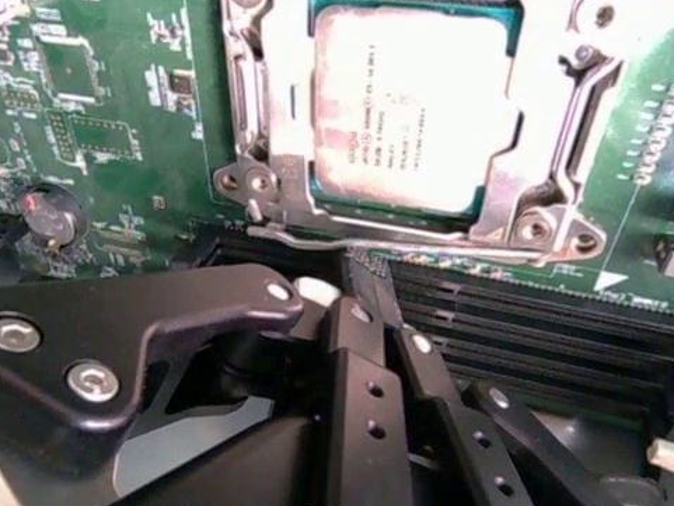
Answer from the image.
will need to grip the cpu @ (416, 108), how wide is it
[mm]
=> 43 millimeters
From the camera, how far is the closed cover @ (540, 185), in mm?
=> 124 millimeters
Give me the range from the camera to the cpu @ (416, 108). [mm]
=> 119 millimeters
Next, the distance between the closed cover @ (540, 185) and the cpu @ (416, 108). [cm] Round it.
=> 3 centimeters
